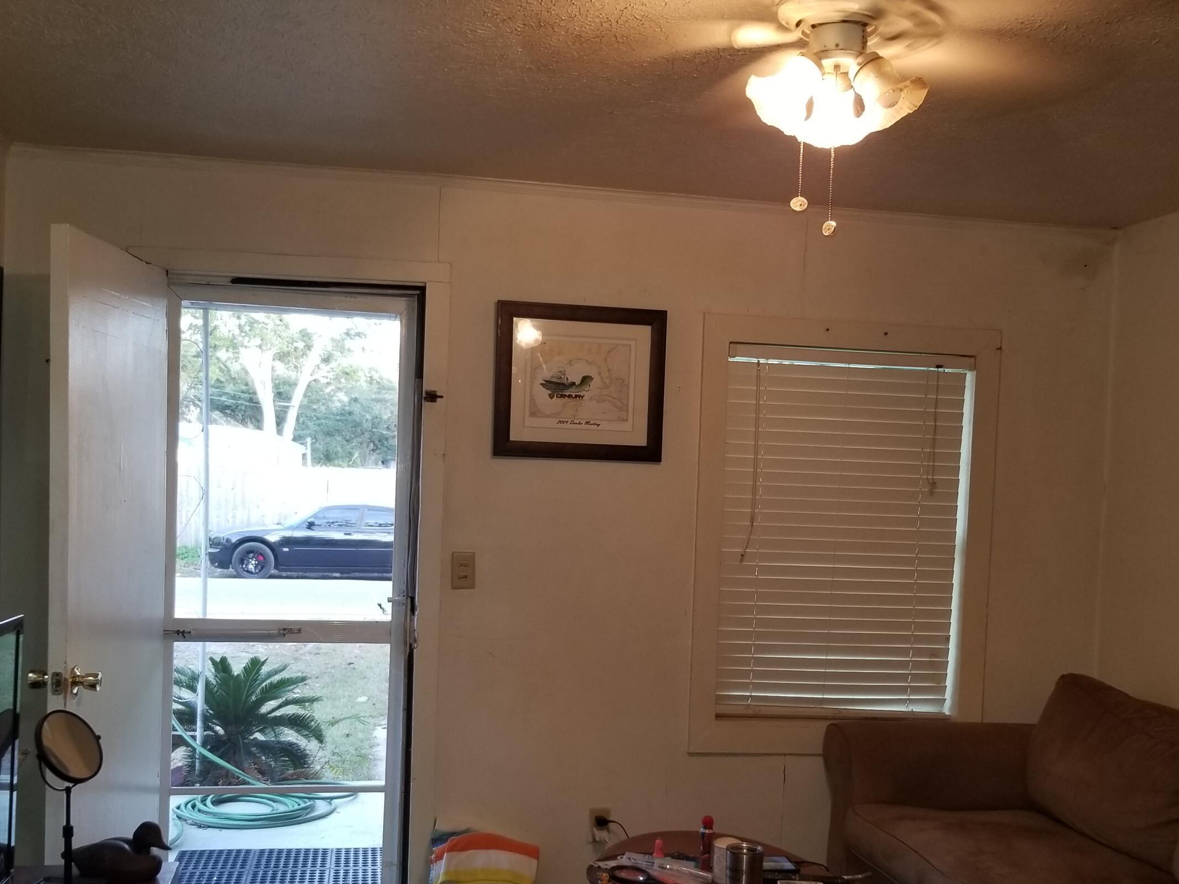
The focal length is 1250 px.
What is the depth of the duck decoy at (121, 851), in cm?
277.0
